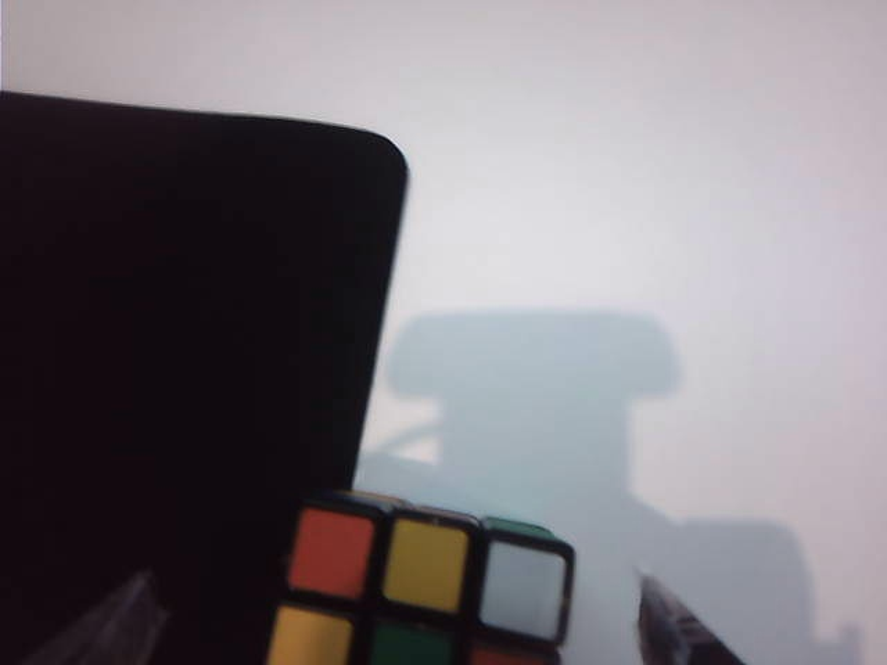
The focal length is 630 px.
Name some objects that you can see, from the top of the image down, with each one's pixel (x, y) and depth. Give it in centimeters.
1. black flat panel: [191, 305], 20.3 cm
2. rubik's cube: [373, 579], 12.8 cm

